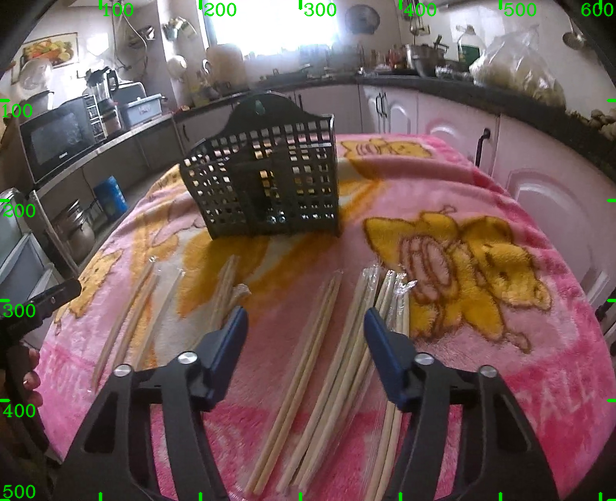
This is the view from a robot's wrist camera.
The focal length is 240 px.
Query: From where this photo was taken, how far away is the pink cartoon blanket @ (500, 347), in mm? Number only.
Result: 133
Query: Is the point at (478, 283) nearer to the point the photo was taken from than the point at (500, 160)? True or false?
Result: True.
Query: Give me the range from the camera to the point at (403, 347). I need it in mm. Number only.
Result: 82
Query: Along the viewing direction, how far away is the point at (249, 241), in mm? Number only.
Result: 285
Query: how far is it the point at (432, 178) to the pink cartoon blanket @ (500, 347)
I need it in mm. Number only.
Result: 304
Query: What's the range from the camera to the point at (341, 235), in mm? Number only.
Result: 268
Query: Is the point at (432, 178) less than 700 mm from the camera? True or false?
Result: True.
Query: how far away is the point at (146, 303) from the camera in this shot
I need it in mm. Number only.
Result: 230
